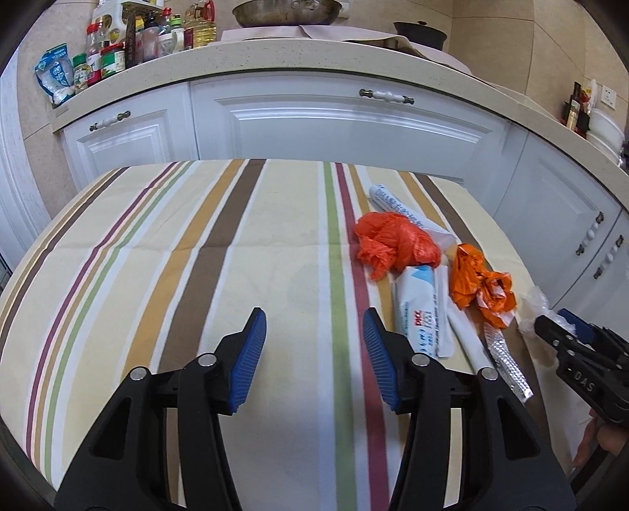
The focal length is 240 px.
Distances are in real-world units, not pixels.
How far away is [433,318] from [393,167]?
1.527 feet

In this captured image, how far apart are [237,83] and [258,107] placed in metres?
0.067

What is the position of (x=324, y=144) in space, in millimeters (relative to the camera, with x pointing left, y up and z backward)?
(-19, 232, -474)

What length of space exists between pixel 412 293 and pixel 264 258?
131mm

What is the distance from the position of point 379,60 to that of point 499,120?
0.384 metres

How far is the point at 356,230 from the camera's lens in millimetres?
237

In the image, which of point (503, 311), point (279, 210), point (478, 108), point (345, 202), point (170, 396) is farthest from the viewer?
point (478, 108)

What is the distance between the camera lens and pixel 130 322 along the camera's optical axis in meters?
0.156

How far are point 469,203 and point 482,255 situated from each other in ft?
0.636

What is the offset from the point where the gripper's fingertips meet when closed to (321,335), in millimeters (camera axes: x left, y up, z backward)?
(-5, -24, -38)

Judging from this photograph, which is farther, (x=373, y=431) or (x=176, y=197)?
(x=176, y=197)

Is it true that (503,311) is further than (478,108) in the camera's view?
No

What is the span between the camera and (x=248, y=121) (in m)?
0.419

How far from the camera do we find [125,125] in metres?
0.343

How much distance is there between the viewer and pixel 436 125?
45.6 cm

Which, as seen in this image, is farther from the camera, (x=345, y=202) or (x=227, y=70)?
(x=227, y=70)

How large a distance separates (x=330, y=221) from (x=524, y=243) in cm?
59.7

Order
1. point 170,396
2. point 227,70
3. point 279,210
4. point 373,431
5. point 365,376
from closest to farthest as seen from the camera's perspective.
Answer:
point 170,396, point 373,431, point 365,376, point 279,210, point 227,70

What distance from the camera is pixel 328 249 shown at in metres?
0.233

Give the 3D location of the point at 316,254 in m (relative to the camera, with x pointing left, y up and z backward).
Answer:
(-0.001, 0.000, -0.227)

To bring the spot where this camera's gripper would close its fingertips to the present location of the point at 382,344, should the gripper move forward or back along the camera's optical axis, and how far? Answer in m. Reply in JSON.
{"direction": "back", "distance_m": 0.038}

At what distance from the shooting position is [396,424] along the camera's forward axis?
12.1cm

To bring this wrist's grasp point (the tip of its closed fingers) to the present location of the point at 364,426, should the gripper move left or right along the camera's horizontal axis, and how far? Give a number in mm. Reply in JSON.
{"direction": "right", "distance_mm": 30}

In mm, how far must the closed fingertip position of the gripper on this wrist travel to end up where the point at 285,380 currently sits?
53

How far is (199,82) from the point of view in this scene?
1.108ft

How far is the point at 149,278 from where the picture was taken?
0.191 m

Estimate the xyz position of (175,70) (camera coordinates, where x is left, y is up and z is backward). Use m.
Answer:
(0.259, 0.341, -0.294)
